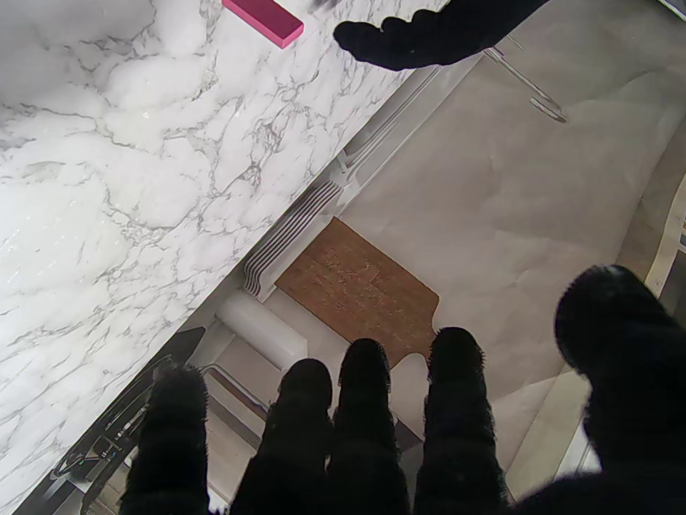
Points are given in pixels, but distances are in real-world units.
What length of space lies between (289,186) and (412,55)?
0.34 m

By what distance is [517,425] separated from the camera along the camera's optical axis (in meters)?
0.62

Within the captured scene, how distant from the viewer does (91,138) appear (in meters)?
0.21

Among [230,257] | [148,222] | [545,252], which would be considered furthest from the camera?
[545,252]

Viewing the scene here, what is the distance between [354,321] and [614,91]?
79.1 centimetres

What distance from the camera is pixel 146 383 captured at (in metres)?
0.59

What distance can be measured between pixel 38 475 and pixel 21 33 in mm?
520

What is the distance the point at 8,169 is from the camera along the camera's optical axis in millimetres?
181

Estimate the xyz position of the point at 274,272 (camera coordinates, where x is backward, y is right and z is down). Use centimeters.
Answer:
(-66.2, -11.3, 2.6)

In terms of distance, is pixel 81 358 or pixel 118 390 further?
pixel 118 390

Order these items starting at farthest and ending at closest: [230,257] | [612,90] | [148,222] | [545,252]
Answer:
[612,90] → [545,252] → [230,257] → [148,222]

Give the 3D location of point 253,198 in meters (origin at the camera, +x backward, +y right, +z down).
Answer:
(-0.485, -0.109, -0.072)

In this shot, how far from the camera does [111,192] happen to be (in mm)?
254

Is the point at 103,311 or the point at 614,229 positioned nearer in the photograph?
the point at 103,311

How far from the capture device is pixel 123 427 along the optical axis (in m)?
0.58

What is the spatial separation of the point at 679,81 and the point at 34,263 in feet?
4.10

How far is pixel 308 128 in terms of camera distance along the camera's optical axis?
49.3 cm

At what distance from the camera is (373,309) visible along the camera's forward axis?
0.67 meters

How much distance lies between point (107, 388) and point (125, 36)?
43.7 centimetres

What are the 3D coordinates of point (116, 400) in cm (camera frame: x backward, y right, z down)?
(-55.3, -31.4, 19.9)

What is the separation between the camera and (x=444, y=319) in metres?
0.67

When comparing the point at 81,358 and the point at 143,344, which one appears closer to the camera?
the point at 81,358

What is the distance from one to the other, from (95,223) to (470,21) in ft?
0.91
